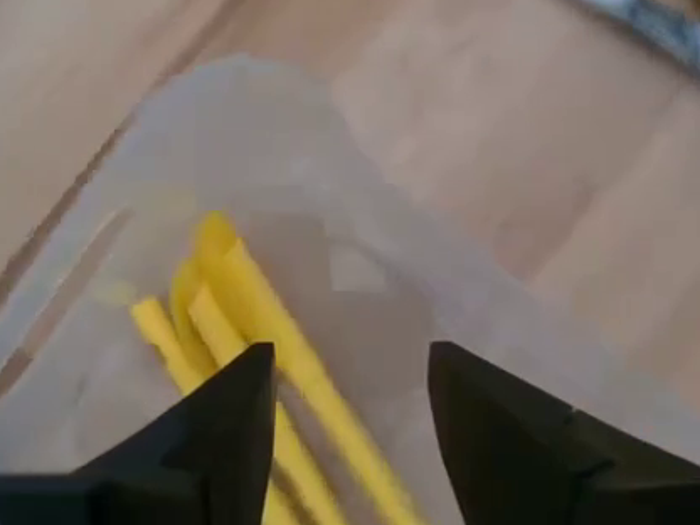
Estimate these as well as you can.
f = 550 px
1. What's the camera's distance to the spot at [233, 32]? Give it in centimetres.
approximately 18.3 centimetres
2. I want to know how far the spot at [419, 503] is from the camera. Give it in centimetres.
approximately 20.0 centimetres
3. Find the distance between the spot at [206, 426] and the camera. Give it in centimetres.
approximately 6.9 centimetres
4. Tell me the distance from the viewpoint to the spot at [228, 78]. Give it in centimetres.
approximately 18.4 centimetres
